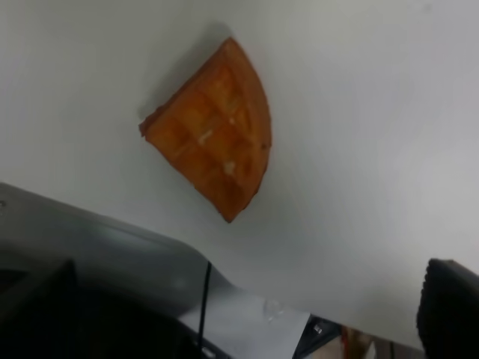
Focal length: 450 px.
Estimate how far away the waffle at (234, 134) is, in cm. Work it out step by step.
Physical span: about 6.9 cm
Endpoints: (184, 84), (266, 166)
Span in the image = sqrt((266 - 184)^2 + (166 - 84)^2) = 116 px
Distance = focal length * physical span / span in the image = 450 * 6.9 / 116 = 26.8 cm
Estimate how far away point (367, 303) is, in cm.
32.5
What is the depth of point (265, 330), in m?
0.537
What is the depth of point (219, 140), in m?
0.261
